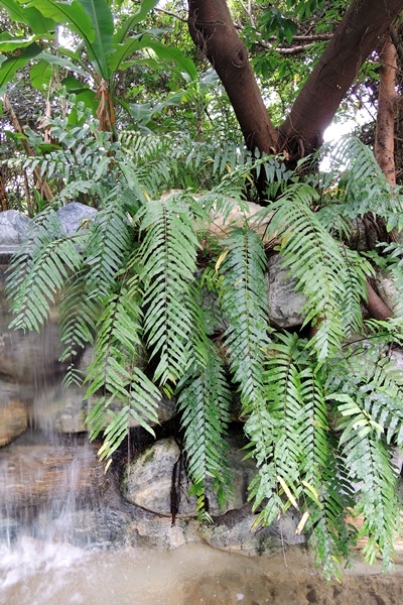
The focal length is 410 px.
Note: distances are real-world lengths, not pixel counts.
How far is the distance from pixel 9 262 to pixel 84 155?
574mm

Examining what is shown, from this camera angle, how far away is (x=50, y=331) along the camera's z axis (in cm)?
182

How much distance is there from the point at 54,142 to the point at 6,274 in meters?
1.64

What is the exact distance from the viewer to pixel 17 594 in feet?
5.41

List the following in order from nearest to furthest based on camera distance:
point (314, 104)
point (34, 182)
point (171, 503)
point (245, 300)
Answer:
point (245, 300)
point (171, 503)
point (314, 104)
point (34, 182)

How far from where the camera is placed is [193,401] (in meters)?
1.64

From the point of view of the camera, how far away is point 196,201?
1.77 metres

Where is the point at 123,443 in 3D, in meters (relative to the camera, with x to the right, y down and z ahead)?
(-0.36, 0.65, 1.92)

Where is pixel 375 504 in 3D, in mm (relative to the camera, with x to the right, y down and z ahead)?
(585, 679, 1393)

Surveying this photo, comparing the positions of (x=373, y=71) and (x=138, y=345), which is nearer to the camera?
(x=138, y=345)

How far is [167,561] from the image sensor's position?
1791 millimetres

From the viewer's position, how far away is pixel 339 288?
1.59 m

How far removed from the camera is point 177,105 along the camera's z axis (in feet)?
11.0

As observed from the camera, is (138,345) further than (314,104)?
No

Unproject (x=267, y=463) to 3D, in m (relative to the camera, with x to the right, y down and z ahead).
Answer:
(0.25, 0.60, 1.54)

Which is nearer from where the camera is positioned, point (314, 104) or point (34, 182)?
point (314, 104)

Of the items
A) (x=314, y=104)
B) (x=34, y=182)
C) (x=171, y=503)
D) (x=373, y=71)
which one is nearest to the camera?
(x=171, y=503)

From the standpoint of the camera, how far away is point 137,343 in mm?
1608

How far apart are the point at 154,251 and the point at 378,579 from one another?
1595mm

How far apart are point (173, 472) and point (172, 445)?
0.11m

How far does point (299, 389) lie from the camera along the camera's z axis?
156 centimetres

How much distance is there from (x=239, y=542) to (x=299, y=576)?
28 cm

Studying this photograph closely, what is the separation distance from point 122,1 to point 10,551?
140 inches
